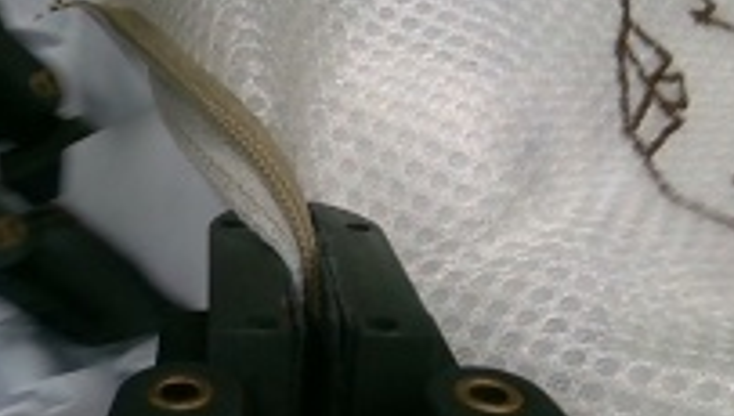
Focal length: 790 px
the surface at (547, 410) depth (from camera) (centimeters) ... 7.4
depth offset the surface at (189, 135) relative to the surface at (319, 410) (centimeters) ... 4.2
the surface at (377, 330) compared to the surface at (41, 323), nearer ... surface at (377, 330)
depth reading for the surface at (327, 211) (centimeters) ... 11.6
viewer distance to the surface at (435, 294) (centimeters) ... 17.6
est. distance the surface at (41, 323) to the surface at (319, 410) (centimeters) ... 5.8
